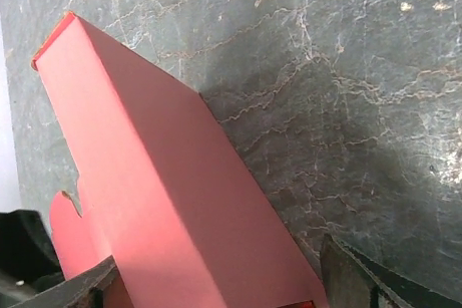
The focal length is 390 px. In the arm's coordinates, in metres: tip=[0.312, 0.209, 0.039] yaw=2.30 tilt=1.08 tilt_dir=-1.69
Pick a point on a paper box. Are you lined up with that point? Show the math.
Paper box: pixel (221, 285)
Where the gripper would land, going straight down: (280, 233)
Error right in the picture ≈ 0.037 m, after correcting for the viewing angle (in raw pixels, the point is left of the landing spot)
Error up in the picture ≈ 0.004 m
Picture right, in the arm's axes = (cos(yaw), sin(yaw)) = (cos(2.30), sin(2.30)) = (-0.666, 0.746)
Picture up, in the arm's axes = (-sin(yaw), cos(yaw)) = (-0.746, -0.666)
Move = error right × picture right + error up × picture up = 0.037 × (-0.666, 0.746) + 0.004 × (-0.746, -0.666) = (-0.028, 0.025) m
New position = tip + move = (0.312, 0.209) + (-0.028, 0.025) = (0.284, 0.234) m
Distance to move = √((-0.028)² + 0.025²) = 0.038 m
Lined up (within 0.02 m)? 0.038 ≥ 0.02, so no
